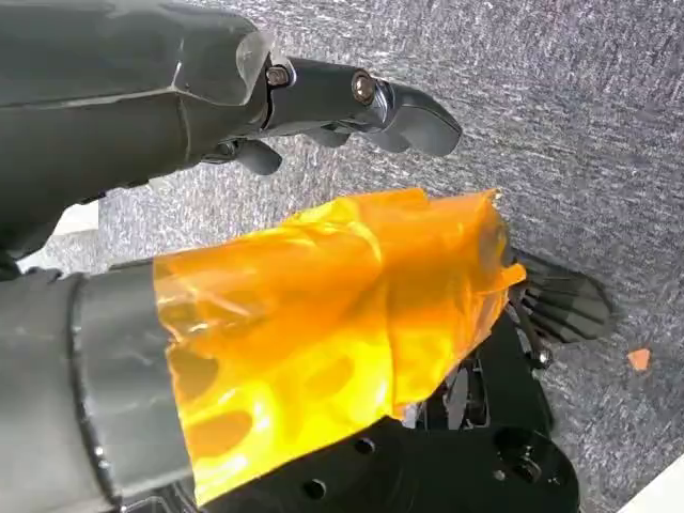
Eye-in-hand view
The camera sees point <326, 36> at a depth of 72.7 centimetres.
The camera sees point <600, 250> at a depth of 56.0 centimetres.
The camera sees point <456, 461> at a depth of 26.6 centimetres.
The camera sees point <462, 488> at a depth of 25.1 centimetres.
The camera sees point <499, 402> at a depth of 34.1 centimetres.
The camera sees point <554, 201> at a depth of 58.1 centimetres.
The actual distance between point <462, 488> and point <600, 250> is close to 42.0 centimetres.
